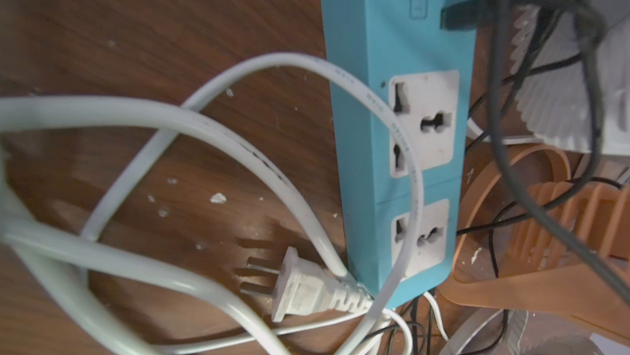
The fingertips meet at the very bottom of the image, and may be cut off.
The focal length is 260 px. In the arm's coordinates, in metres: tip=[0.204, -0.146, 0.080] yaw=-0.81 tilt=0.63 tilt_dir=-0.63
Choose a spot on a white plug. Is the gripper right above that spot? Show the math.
White plug: pixel (308, 291)
Going straight down, the gripper lands at: (310, 300)
Gap right in the image ≈ 0.000 m
Gap up in the image ≈ 0.004 m
Image right, in the arm's axes = (cos(yaw), sin(yaw)) = (cos(-0.81), sin(-0.81)) = (0.689, -0.724)
Image up, in the arm's axes = (-sin(yaw), cos(yaw)) = (0.724, 0.689)
Move = gap right × image right + gap up × image up = 0.000 × (0.689, -0.724) + 0.004 × (0.724, 0.689) = (0.003, 0.003) m
New position = tip + move = (0.204, -0.146) + (0.003, 0.003) = (0.207, -0.143) m
Length of the move = √(0.003² + 0.003²) = 0.004 m
Lined up (within 0.02 m)? 0.004 < 0.02, so yes
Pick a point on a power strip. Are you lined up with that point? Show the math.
Power strip: pixel (384, 0)
Going straight down, the gripper lands at: (310, 300)
Gap right in the image ≈ 0.024 m
Gap up in the image ≈ 0.107 m
Image right, in the arm's axes = (cos(yaw), sin(yaw)) = (cos(-0.81), sin(-0.81)) = (0.689, -0.724)
Image up, in the arm's axes = (-sin(yaw), cos(yaw)) = (0.724, 0.689)
Move = gap right × image right + gap up × image up = 0.024 × (0.689, -0.724) + 0.107 × (0.724, 0.689) = (0.094, 0.056) m
New position = tip + move = (0.204, -0.146) + (0.094, 0.056) = (0.298, -0.090) m
Length of the move = √(0.094² + 0.056²) = 0.109 m
Lined up (within 0.02 m)? 0.109 ≥ 0.02, so no
